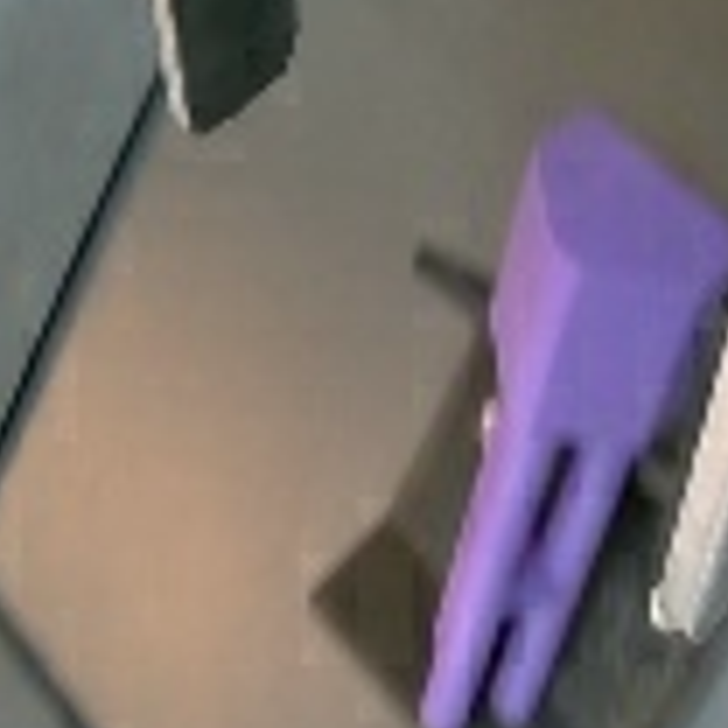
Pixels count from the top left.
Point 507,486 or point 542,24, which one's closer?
point 507,486
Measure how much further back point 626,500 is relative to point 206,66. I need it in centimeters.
20.9 centimetres
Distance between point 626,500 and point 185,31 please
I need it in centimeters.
25.0 centimetres
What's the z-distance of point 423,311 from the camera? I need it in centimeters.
41.0 centimetres
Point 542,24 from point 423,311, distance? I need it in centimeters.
8.8 centimetres
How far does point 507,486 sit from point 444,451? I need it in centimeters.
9.8 centimetres
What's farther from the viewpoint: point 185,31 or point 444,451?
point 444,451
